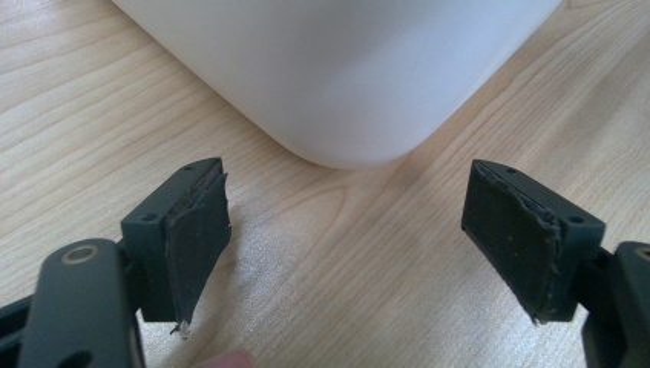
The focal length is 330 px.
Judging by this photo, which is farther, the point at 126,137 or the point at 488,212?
the point at 126,137

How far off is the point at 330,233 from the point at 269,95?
49 mm

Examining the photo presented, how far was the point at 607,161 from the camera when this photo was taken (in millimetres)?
144

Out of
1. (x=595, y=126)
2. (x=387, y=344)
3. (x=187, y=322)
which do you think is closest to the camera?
(x=187, y=322)

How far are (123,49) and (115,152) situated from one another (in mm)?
50

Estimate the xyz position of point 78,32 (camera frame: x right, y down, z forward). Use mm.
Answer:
(-103, -63, 138)

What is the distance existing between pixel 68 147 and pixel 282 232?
0.266 ft

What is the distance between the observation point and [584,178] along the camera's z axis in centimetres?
13.8

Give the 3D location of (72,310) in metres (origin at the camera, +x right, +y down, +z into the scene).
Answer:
(-0.038, 0.019, 0.049)

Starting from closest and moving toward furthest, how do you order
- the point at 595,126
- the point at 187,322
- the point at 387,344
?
the point at 187,322, the point at 387,344, the point at 595,126

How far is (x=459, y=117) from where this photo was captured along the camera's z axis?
0.472 feet

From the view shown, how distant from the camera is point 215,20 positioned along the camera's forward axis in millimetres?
91

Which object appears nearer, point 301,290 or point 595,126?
point 301,290

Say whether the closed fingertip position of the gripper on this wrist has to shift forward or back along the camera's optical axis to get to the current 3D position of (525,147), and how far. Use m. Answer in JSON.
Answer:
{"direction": "forward", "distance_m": 0.034}

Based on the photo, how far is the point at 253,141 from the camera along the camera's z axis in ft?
0.414

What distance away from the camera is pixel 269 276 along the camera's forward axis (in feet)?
0.346

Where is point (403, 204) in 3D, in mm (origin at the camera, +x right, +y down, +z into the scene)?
(29, 7, 123)

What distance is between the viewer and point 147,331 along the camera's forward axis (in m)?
0.092

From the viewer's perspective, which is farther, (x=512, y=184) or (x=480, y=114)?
(x=480, y=114)

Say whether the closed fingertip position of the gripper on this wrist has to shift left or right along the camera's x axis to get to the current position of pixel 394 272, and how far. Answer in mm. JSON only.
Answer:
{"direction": "right", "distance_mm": 19}

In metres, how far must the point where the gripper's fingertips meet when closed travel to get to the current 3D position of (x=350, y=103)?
0.022

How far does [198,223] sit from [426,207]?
0.081 m

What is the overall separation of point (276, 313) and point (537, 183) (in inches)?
3.18

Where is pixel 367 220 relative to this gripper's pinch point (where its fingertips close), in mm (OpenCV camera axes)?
(10, 17, 10)

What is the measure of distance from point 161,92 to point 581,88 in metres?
0.193

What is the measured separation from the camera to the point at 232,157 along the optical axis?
0.122m

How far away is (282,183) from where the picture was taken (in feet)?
0.394
